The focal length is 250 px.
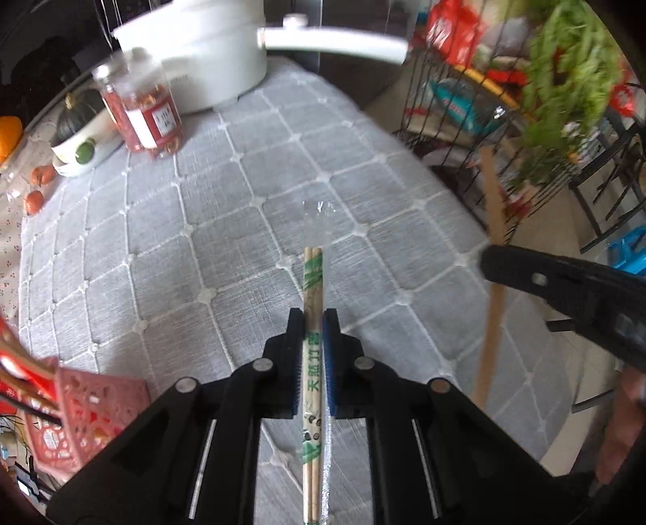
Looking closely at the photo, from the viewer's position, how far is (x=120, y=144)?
0.853 ft

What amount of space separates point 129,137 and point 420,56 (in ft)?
1.354

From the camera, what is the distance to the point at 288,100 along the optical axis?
30.0cm

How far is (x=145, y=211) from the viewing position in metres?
0.219

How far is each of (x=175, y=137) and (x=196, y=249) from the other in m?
0.156

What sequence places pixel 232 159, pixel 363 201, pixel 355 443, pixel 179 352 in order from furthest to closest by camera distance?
pixel 232 159 > pixel 363 201 > pixel 179 352 > pixel 355 443

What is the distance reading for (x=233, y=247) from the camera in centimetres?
20.5

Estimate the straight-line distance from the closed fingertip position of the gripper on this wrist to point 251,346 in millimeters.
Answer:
68

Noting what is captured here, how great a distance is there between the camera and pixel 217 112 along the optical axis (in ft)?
0.946

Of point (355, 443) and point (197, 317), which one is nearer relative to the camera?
point (355, 443)

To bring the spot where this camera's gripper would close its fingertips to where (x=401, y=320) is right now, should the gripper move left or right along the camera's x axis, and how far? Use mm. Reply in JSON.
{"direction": "right", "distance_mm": 70}

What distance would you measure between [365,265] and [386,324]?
0.052 metres

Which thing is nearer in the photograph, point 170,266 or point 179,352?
point 179,352

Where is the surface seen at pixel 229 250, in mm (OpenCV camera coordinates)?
(-70, -3, 204)

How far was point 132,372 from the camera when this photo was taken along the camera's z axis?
5.97 inches

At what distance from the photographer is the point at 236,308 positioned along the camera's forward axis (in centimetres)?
18.3

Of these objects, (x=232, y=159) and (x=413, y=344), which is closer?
(x=413, y=344)

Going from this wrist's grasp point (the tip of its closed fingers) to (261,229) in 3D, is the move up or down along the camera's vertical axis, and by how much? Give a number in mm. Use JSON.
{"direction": "up", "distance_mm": 56}

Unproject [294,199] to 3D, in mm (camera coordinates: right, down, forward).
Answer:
(-16, -51, 227)

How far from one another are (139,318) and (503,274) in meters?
0.258

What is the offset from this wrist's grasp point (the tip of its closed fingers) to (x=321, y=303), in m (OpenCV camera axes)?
(0.005, -0.010, -0.004)

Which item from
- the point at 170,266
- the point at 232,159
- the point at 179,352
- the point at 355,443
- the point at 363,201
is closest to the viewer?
the point at 355,443

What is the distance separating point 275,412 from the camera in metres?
0.066

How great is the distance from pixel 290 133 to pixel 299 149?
0.105ft

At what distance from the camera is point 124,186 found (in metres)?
0.234

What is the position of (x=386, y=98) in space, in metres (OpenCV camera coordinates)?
(0.304, -0.634, 0.832)

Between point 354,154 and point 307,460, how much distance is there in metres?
0.273
